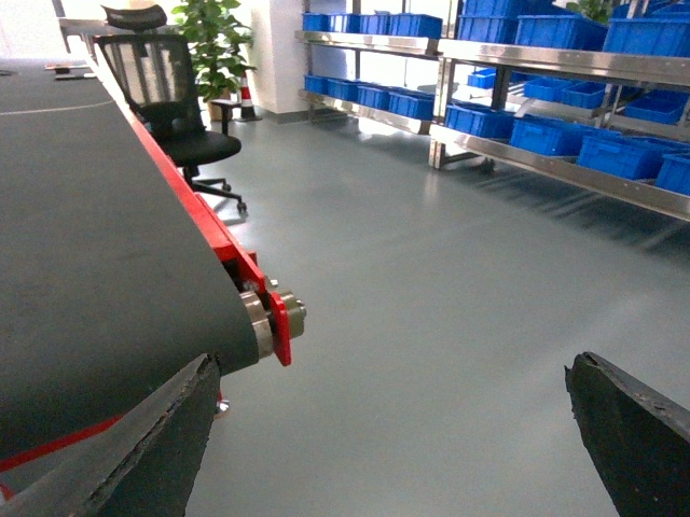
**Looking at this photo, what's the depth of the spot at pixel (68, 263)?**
564 mm.

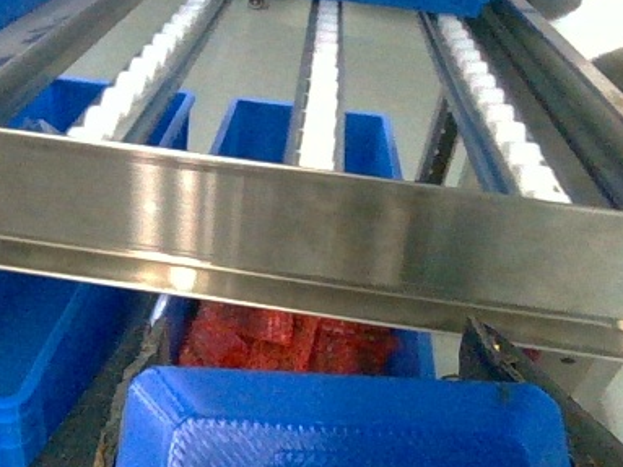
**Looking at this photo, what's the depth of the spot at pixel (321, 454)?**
62 mm.

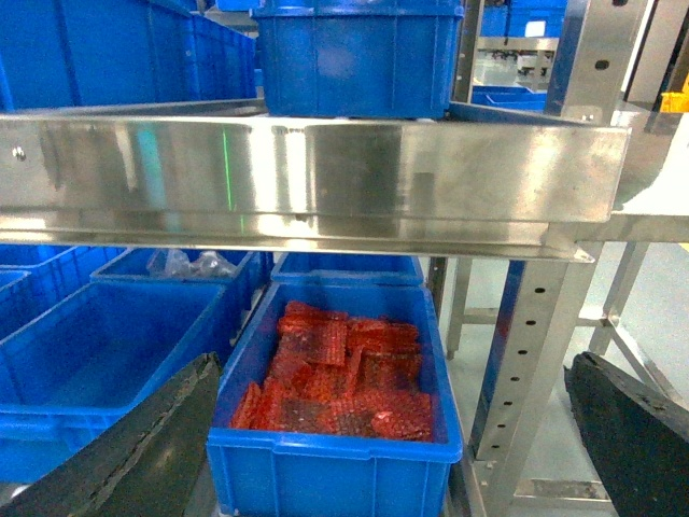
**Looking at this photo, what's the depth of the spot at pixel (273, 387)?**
716 mm.

